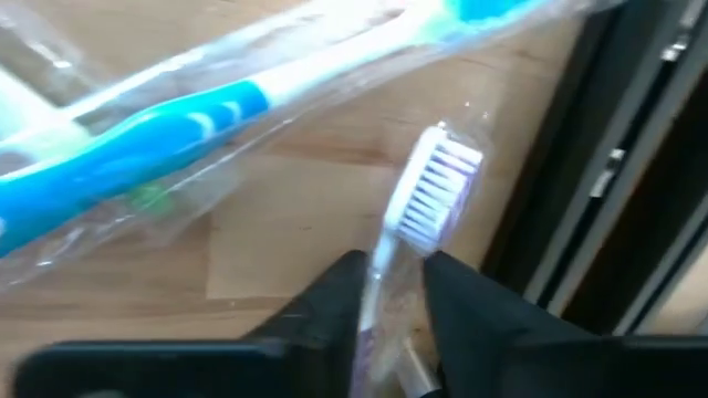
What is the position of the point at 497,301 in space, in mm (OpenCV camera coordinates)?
(27, 20, 70)

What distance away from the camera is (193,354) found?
3.4cm

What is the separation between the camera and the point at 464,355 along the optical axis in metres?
0.074

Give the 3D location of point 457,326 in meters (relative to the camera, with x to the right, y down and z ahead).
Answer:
(0.021, 0.028, 0.077)

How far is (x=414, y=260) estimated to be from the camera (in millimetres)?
119

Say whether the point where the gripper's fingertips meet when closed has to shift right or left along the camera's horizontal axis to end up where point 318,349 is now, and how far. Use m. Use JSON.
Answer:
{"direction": "left", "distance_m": 0.017}

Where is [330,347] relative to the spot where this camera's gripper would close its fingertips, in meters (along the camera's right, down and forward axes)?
(-0.016, 0.005, -0.052)

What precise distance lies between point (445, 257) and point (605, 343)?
0.187ft

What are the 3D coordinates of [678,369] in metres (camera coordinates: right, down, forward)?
(0.031, 0.017, 0.035)

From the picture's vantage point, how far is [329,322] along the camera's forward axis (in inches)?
2.47

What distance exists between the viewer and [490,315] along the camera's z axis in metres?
0.065

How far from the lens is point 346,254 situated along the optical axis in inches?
3.79

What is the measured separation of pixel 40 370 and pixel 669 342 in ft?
0.203

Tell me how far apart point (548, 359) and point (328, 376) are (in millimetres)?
32

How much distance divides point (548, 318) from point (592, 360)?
2.6 cm

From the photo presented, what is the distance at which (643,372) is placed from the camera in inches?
1.37

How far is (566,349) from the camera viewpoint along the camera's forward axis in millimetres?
44

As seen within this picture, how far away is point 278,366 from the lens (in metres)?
0.034

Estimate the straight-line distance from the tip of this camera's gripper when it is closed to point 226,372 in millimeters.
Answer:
79

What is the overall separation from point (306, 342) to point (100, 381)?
2.7 centimetres

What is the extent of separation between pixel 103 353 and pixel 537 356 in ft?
0.172

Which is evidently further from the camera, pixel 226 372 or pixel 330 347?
pixel 330 347
